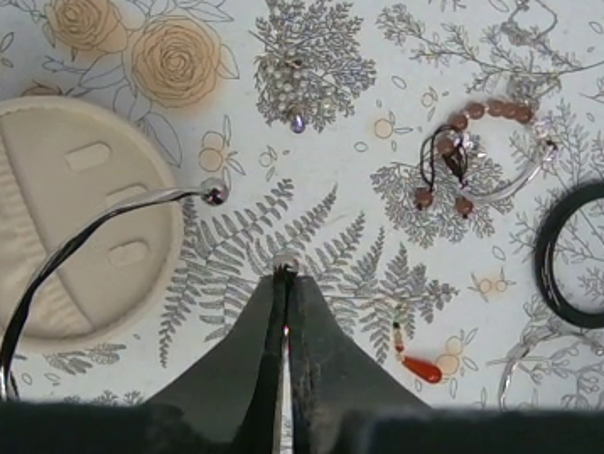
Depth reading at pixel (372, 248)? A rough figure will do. Depth: 31cm.
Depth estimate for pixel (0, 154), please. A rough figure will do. Depth: 25cm.
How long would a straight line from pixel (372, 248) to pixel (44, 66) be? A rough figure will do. Roughly 16cm.
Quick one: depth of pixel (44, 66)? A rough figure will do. It's about 27cm away.
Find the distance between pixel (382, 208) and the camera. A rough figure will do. It's 31cm away.
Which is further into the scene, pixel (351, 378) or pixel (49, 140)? Pixel (49, 140) sits farther back.
